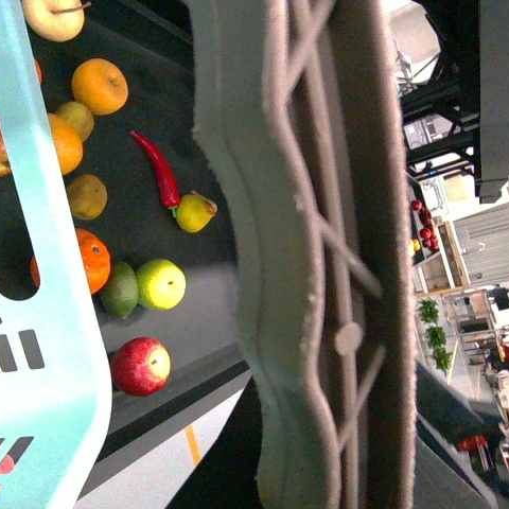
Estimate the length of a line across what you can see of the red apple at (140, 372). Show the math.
Physical size ~ 7.5 cm
Endpoints: (140, 337), (140, 396)
Apparent size = 396 - 337 = 59 px
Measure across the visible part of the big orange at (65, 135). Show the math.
Physical size ~ 6.4 cm
Endpoints: (61, 118), (74, 168)
Apparent size = sqrt((74 - 61)**2 + (168 - 118)**2) = 52 px
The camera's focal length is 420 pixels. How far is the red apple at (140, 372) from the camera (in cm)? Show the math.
Depth = focal length * physical size / apparent size = 420 * 7.5 / 59 = 53.4 cm
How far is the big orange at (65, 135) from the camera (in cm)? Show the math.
Depth = focal length * physical size / apparent size = 420 * 6.4 / 52 = 51.7 cm
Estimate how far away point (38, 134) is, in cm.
20.0
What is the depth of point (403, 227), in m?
0.067
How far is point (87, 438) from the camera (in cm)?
21.1
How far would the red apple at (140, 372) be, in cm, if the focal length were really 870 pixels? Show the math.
Depth = focal length * physical size / apparent size = 870 * 7.5 / 59 = 110.6 cm
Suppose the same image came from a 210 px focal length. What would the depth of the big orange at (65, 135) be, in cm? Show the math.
Depth = focal length * physical size / apparent size = 210 * 6.4 / 52 = 25.8 cm
